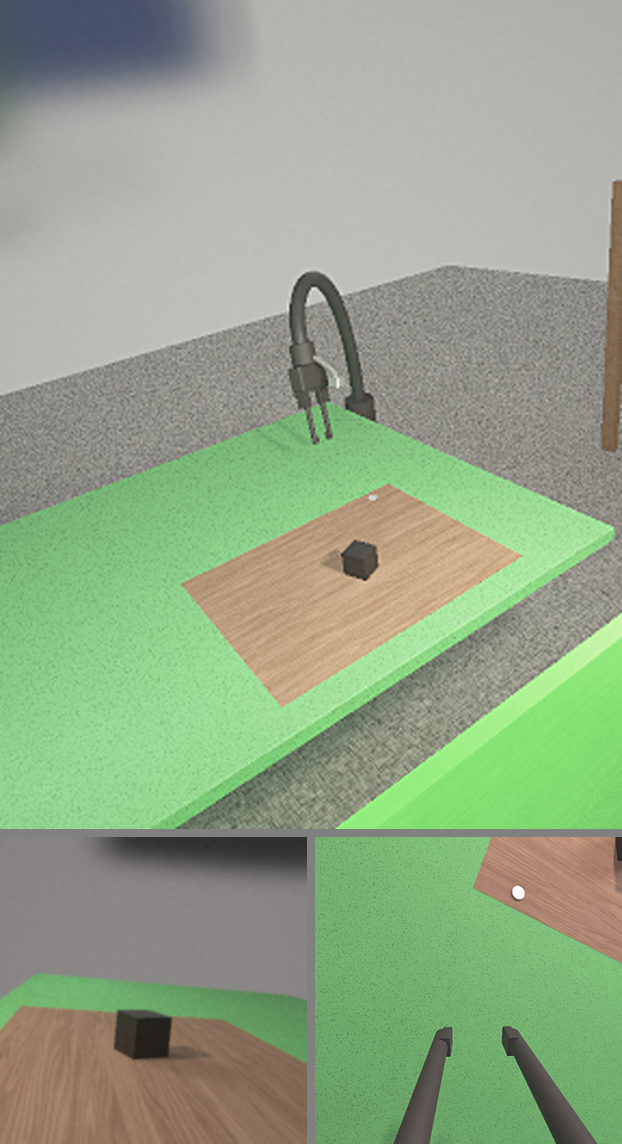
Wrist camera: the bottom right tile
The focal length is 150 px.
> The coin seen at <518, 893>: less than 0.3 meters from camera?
yes
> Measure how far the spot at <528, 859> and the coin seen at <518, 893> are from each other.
about 0.062 meters
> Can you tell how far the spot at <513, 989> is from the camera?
about 0.219 meters
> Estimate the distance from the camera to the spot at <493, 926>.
about 0.217 meters
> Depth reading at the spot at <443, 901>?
about 0.202 meters
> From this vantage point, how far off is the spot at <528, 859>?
about 0.236 meters
